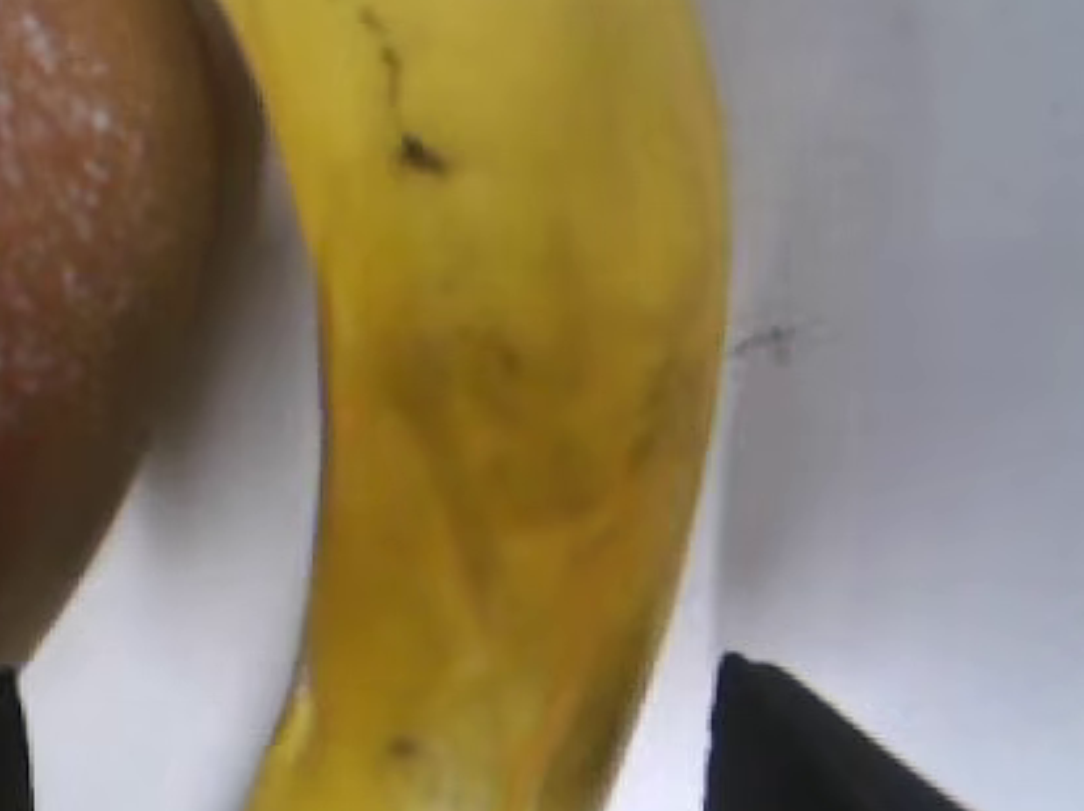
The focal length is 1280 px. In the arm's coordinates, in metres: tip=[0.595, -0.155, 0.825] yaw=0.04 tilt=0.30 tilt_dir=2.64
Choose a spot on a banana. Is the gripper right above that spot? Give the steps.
Banana: pixel (450, 510)
Going straight down, the gripper lands at: (364, 757)
Gap right in the image ≈ 0.008 m
Gap up in the image ≈ 0.026 m
Image right, in the arm's axes = (cos(yaw), sin(yaw)) = (cos(0.04), sin(0.04)) = (0.999, 0.040)
Image up, in the arm's axes = (-sin(yaw), cos(yaw)) = (-0.040, 0.999)
Move = gap right · image right + gap up · image up = 0.008 · (0.999, 0.040) + 0.026 · (-0.040, 0.999) = (0.007, 0.026) m
Target = tip + move = (0.595, -0.155) + (0.007, 0.026) = (0.602, -0.129) m
Distance to move = √(0.007² + 0.026²) = 0.027 m
Lined up (within 0.02 m)? 0.027 ≥ 0.02, so no
